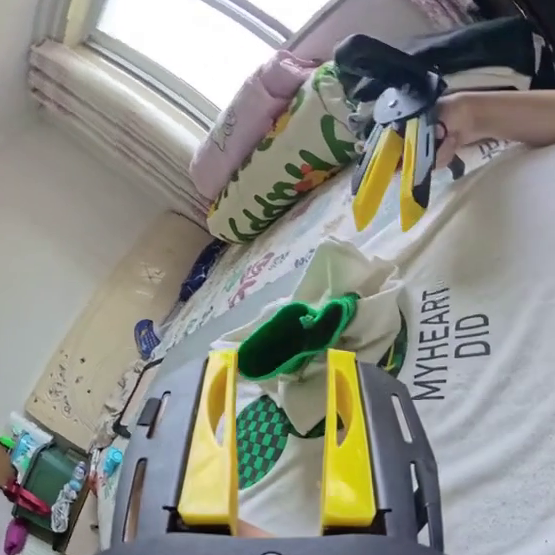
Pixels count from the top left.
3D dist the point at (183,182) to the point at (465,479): 9.8 feet
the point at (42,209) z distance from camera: 8.1 feet
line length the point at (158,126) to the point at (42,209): 5.3 feet
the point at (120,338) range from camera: 8.0 feet
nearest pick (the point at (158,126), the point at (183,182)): the point at (158,126)
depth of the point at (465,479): 0.5 feet
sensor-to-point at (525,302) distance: 0.7 feet
